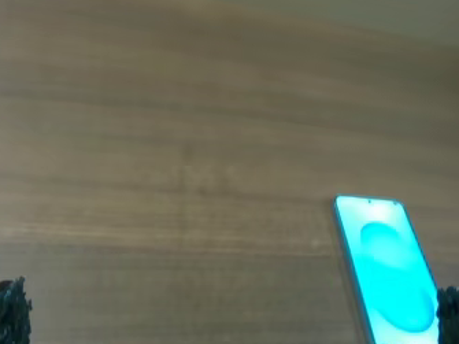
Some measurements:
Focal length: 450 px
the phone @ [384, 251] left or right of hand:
Right
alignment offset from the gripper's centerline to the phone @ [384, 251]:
Right 11.4 cm and down 15.9 cm
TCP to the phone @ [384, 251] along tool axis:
21.6 cm
